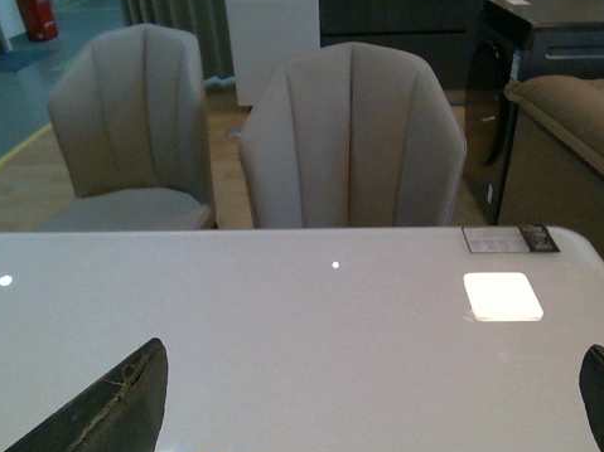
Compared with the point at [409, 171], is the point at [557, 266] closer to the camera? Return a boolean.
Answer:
true
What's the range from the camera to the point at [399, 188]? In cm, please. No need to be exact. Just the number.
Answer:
104
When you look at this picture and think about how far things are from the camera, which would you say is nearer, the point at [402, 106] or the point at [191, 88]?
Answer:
point at [402, 106]
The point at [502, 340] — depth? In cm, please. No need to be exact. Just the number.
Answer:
60
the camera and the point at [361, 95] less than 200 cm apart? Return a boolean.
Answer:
true
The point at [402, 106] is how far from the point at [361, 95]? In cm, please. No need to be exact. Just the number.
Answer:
9
